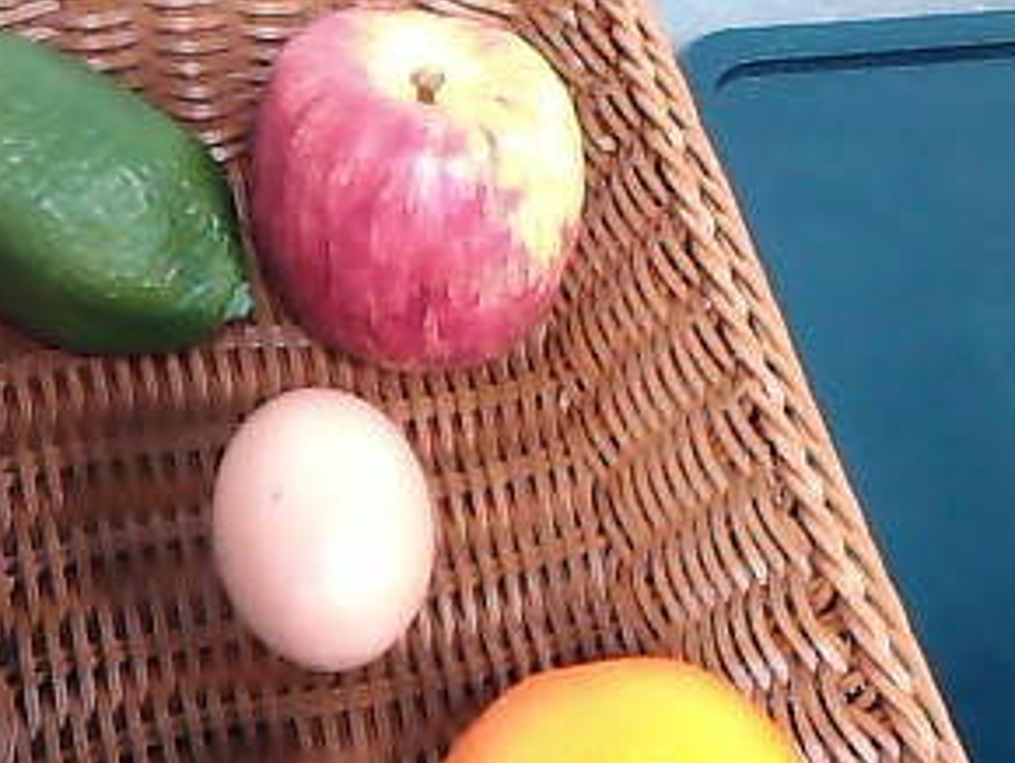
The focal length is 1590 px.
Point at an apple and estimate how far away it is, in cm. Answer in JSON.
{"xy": [418, 152], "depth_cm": 31.4}
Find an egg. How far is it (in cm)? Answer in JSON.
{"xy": [323, 526], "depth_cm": 30.5}
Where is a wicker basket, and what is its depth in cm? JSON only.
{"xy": [12, 684], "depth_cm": 31.8}
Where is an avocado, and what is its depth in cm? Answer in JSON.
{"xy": [43, 187], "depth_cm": 31.2}
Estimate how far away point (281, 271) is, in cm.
33.9
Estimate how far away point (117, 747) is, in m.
0.317
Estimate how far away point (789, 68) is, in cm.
45.8
